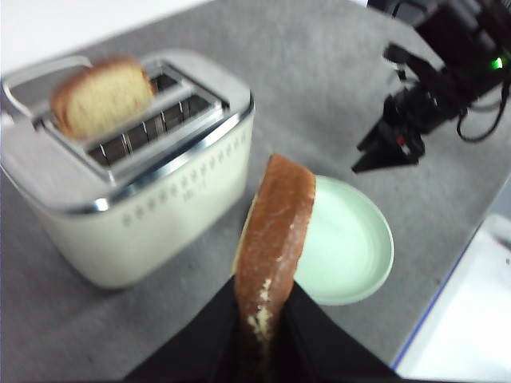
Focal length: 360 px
what length is the bread
Answer in centimetres.
~5.1 centimetres.

The bread width? Answer in centimetres.
~1.6 centimetres.

Camera-to-bread range? Answer in centimetres.
~9.1 centimetres.

